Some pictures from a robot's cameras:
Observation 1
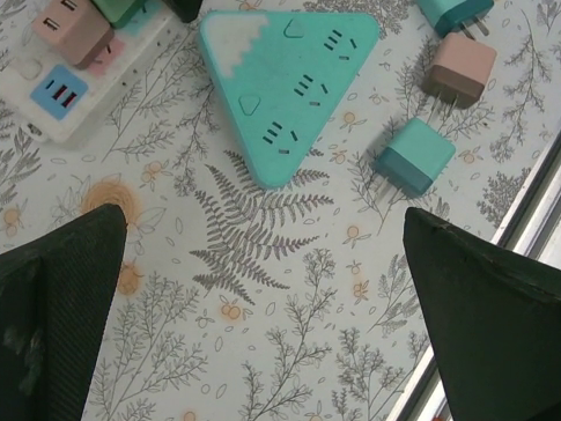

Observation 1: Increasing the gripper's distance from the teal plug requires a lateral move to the left.
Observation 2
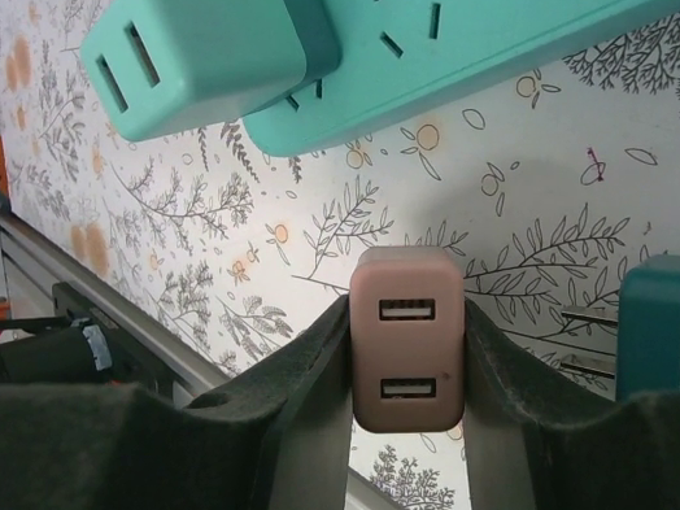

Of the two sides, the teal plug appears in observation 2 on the left.
